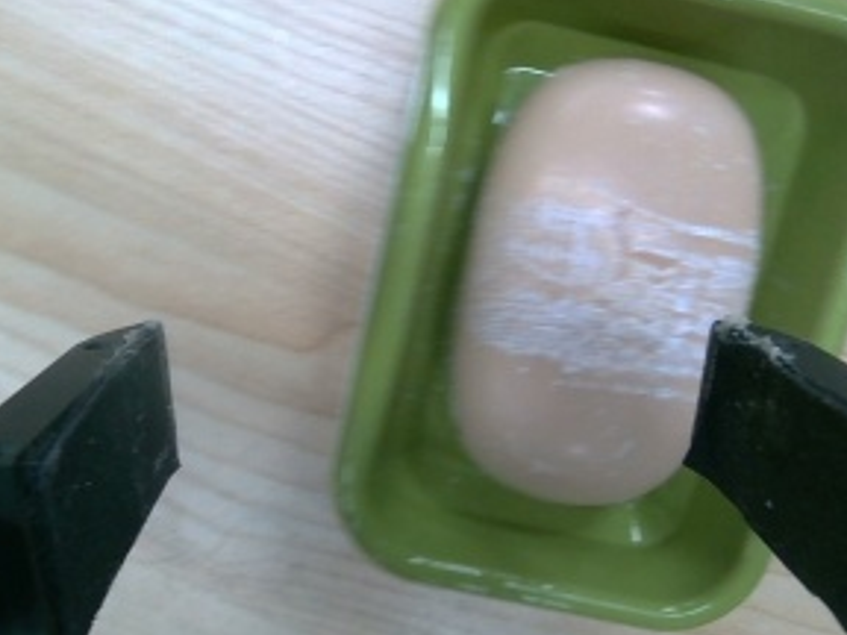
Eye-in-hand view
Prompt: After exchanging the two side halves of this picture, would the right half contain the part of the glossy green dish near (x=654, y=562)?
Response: no

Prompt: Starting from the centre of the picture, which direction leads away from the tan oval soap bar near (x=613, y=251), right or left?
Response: left

